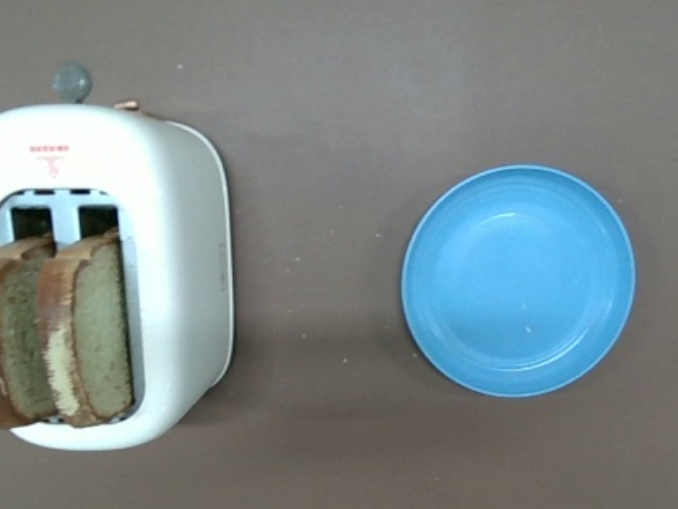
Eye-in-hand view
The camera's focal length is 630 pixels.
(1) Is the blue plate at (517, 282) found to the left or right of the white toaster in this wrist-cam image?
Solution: Right.
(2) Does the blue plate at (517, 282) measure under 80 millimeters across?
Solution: No.
